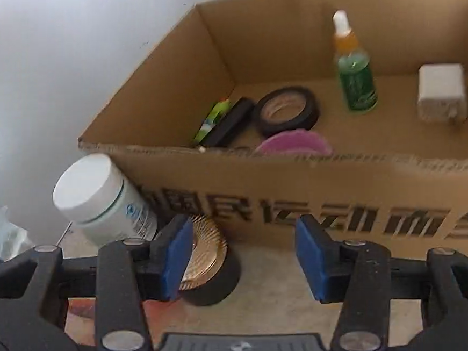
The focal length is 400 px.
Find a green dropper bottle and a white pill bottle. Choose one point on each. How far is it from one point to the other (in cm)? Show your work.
Green dropper bottle: pixel (350, 59), depth ≈ 33.5 cm
White pill bottle: pixel (94, 195), depth ≈ 24.7 cm
Difference across the image ≈ 21.5 cm
Depth difference = 33.5 - 24.7 = 8.8 cm
Distance = sqrt(difference across the image^2 + depth difference^2) = sqrt(21.5^2 + 8.8^2) = 23.2 cm
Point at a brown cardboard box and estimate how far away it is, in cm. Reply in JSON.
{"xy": [401, 183], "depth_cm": 18.3}
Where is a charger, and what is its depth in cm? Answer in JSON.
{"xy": [440, 83], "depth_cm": 31.7}
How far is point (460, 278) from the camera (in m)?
0.076
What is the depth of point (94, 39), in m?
1.032
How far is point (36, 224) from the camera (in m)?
0.906
